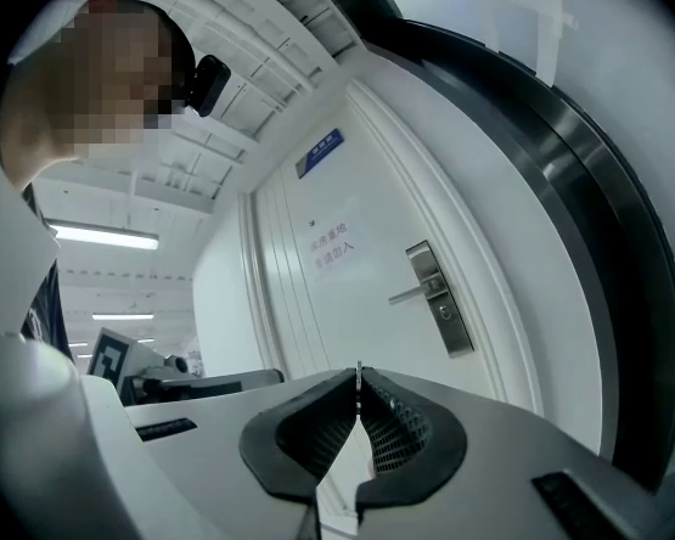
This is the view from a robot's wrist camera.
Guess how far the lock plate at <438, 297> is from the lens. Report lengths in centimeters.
44.4

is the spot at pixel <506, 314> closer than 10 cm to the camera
No.

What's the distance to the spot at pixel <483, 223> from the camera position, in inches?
14.7

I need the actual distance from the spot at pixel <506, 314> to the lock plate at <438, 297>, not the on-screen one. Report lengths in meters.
0.176

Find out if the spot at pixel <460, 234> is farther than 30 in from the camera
No.

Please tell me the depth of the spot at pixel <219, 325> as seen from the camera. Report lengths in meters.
1.179

